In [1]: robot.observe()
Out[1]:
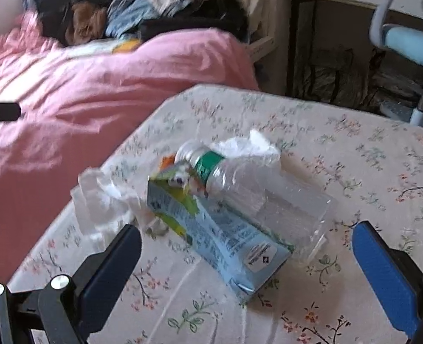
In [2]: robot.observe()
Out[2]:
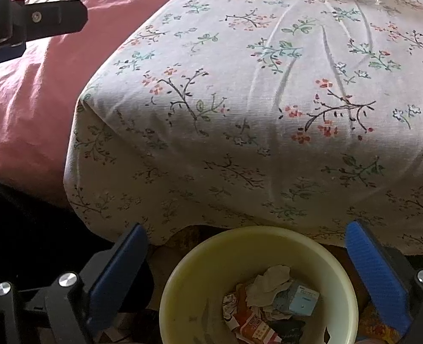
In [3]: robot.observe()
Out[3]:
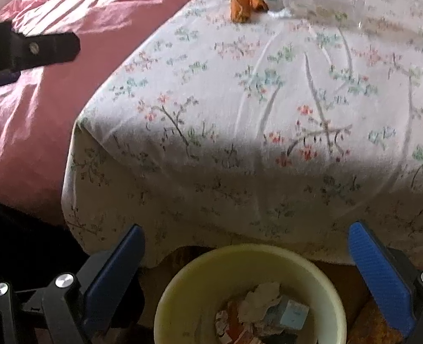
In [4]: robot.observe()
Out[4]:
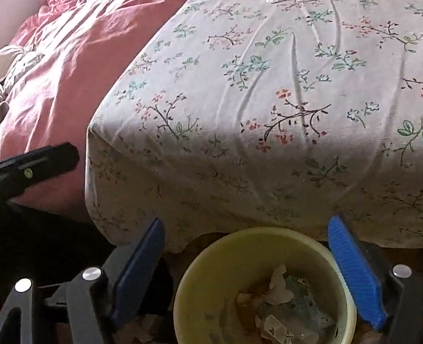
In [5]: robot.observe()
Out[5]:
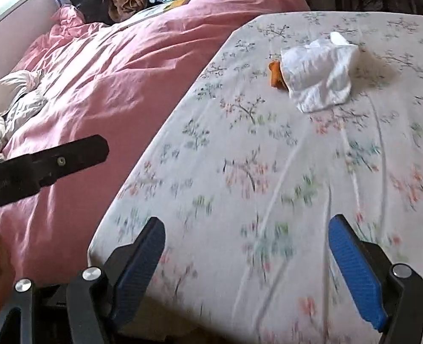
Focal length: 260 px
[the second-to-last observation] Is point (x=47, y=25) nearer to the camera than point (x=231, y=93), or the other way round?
point (x=231, y=93)
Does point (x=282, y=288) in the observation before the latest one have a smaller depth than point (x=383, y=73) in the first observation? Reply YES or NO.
YES
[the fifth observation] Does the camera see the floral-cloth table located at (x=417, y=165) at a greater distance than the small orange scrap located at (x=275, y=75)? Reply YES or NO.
NO
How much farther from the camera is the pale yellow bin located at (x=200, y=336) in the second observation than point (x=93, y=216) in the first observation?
2.3 inches
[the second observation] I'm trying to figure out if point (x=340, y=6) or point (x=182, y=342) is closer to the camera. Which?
point (x=340, y=6)
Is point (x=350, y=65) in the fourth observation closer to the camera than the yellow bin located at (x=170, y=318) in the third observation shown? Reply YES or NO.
YES
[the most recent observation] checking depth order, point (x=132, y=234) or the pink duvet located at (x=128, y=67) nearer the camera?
point (x=132, y=234)
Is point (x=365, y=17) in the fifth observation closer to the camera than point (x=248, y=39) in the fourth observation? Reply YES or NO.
NO
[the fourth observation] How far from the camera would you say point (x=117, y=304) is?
about 2.7 inches
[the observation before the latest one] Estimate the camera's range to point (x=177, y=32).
about 12.4 inches
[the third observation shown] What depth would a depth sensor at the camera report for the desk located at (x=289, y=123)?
about 6.7 inches
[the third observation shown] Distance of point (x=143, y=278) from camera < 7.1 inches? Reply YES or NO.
NO
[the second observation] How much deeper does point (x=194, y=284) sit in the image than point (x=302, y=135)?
about 6.9 inches
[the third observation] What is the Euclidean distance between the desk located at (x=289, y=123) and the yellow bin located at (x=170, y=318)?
about 10.6 inches
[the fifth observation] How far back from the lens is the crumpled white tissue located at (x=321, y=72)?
about 10.0 inches
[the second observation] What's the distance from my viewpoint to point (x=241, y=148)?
about 7.2 inches
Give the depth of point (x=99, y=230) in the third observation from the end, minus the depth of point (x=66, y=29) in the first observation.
-24.8 inches
